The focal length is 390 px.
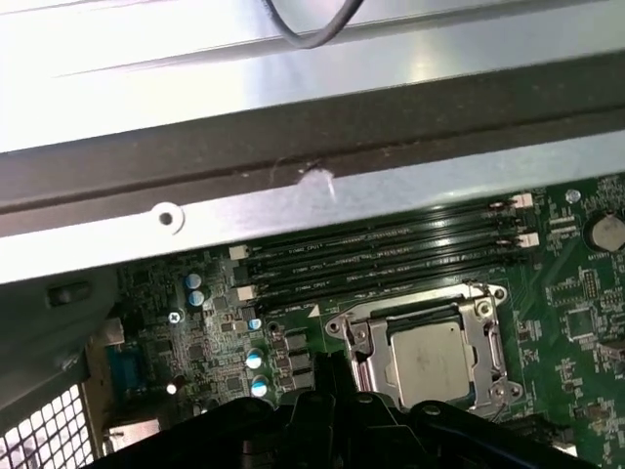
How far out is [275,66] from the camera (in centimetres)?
23.7

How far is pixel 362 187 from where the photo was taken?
2.37 inches

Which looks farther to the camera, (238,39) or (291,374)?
(238,39)

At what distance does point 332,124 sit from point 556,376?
0.236m

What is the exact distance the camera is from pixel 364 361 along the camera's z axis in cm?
21.1

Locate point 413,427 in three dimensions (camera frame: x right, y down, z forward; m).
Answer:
(0.027, 0.049, 0.101)

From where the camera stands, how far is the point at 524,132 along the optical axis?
0.061 m

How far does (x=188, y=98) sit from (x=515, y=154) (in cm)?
21.6

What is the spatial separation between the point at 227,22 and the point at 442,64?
13.6 centimetres

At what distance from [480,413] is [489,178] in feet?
0.657

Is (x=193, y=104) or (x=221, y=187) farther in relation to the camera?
(x=193, y=104)

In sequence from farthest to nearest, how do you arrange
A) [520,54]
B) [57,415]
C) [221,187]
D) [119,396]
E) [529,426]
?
[520,54] > [529,426] > [119,396] > [57,415] > [221,187]

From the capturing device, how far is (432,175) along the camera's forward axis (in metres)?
0.061

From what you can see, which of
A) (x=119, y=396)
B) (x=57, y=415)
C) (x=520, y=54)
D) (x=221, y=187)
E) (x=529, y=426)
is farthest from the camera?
(x=520, y=54)

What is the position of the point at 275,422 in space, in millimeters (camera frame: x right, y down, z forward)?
(-10, 50, 107)

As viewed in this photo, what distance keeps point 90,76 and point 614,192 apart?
317 mm

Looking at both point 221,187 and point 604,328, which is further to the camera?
point 604,328

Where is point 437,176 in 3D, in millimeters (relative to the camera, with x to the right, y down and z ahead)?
(20, -10, 61)

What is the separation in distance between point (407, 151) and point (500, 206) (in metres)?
0.175

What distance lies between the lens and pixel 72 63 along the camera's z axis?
0.750ft

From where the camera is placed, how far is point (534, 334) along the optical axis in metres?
0.221

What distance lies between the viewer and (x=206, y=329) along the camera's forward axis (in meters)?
0.211

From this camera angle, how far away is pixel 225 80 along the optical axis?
235mm
